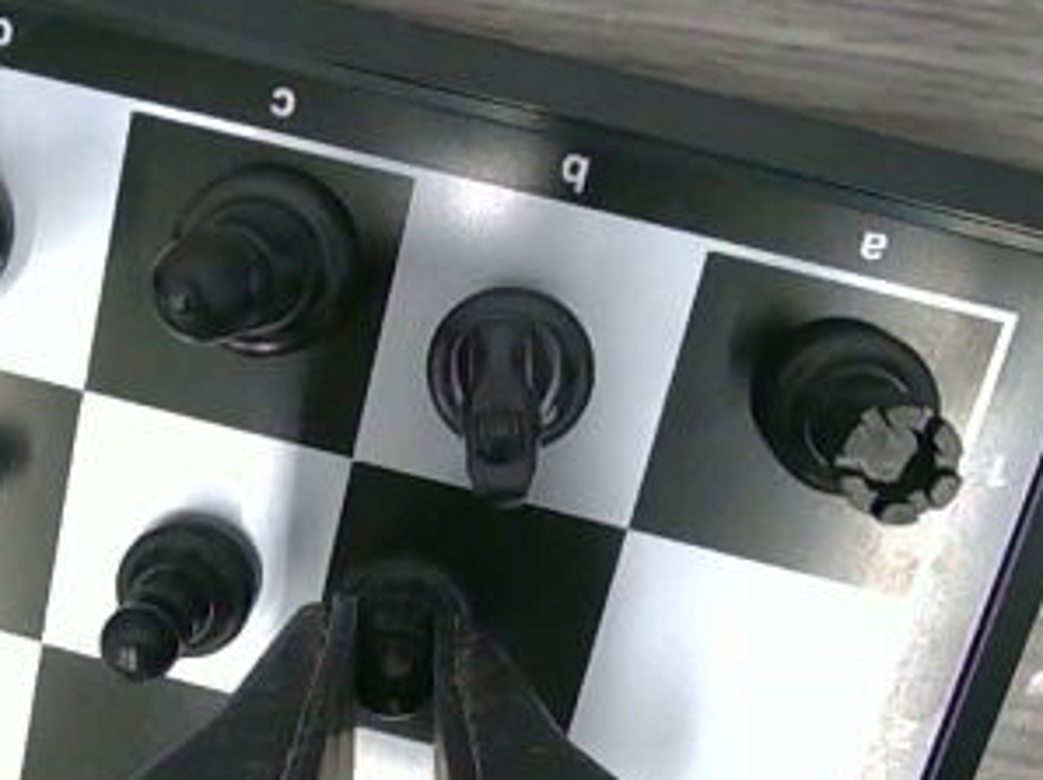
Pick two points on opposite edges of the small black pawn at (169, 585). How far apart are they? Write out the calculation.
True size ~ 1.5 cm
Edge pixels: (143, 534), (203, 652)
Apparent size = sqrt((203 - 143)**2 + (652 - 534)**2) = 132 px
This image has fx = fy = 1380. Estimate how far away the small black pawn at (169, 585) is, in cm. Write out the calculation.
Distance = focal length * true size / apparent size = 1380 * 1.5 / 132 = 15.7 cm
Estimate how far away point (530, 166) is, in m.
0.14
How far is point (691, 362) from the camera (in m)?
0.14
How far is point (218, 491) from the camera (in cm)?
15.5
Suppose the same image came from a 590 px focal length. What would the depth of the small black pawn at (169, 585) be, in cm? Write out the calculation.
Distance = focal length * true size / apparent size = 590 * 1.5 / 132 = 6.7 cm
